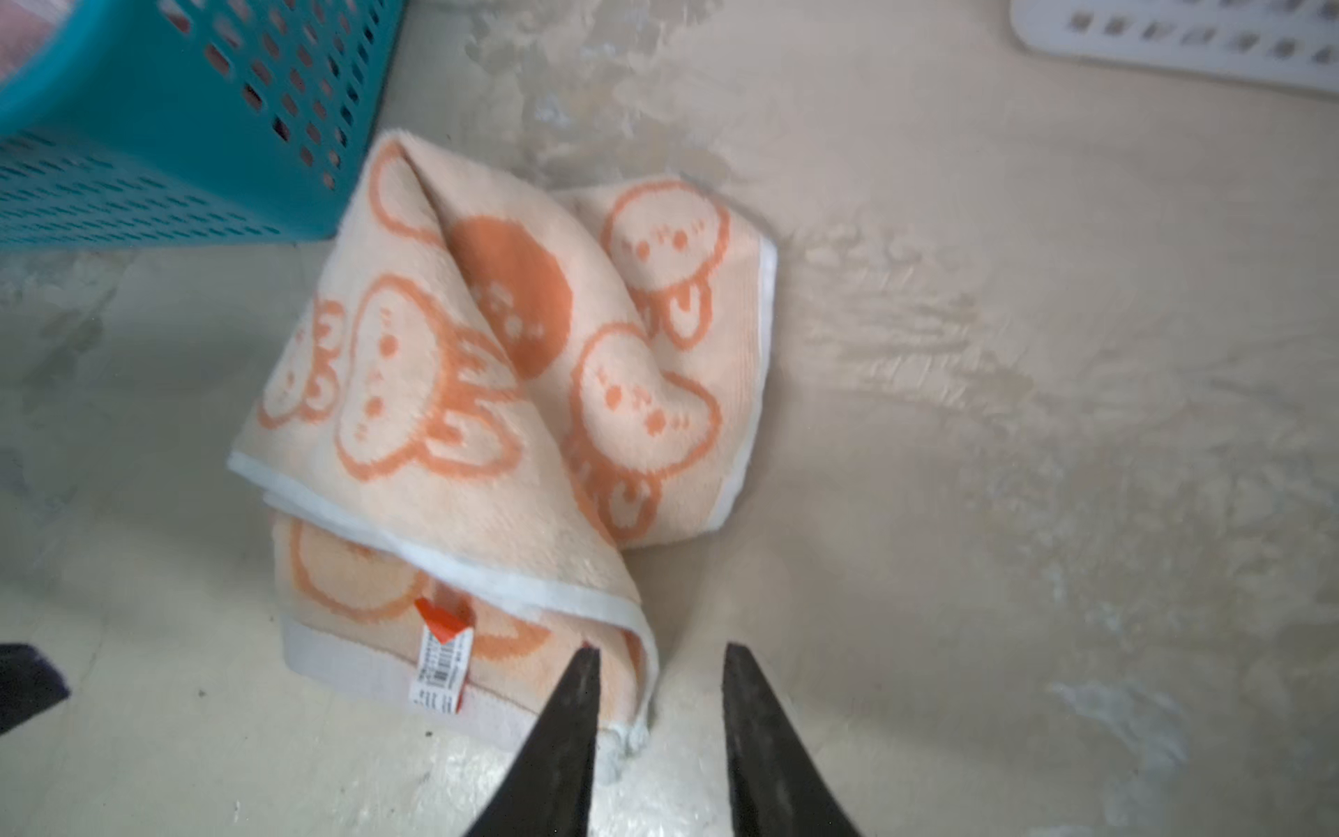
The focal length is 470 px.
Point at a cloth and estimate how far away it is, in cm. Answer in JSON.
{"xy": [504, 420], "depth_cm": 12.0}
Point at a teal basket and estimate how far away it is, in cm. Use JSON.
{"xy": [188, 120], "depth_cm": 14.8}
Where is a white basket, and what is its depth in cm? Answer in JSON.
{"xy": [1067, 30], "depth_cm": 15.5}
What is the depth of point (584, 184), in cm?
20.2
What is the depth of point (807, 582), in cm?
15.0
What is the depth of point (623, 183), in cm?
19.2
